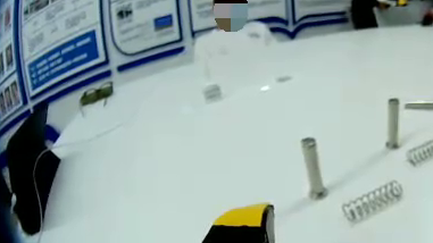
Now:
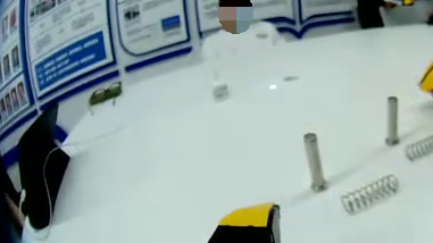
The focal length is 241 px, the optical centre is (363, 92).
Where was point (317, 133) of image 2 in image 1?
[316, 138]
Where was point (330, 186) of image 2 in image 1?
[329, 193]
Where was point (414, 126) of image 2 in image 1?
[415, 129]
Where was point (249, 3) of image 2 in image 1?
[245, 2]
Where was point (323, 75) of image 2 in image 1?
[318, 76]
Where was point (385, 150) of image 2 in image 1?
[386, 154]
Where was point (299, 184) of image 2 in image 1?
[298, 191]
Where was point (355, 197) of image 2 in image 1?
[356, 204]
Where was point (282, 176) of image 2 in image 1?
[279, 183]
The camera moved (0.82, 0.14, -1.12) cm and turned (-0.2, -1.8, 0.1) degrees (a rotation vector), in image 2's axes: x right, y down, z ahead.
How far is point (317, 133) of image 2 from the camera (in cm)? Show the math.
Same point in image 1: (316, 138)
Lens distortion: small
Without the rotation = (316, 138) rotated by (0.2, 1.8, -0.1) degrees = (324, 137)
Parallax in x = 324 − 317 = 7 px, too small to triangulate
Depth by eye ≈ 31.5 cm
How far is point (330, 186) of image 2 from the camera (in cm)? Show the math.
Same point in image 1: (329, 193)
Lens distortion: too large to triangulate
Depth by eye ≈ 21.9 cm
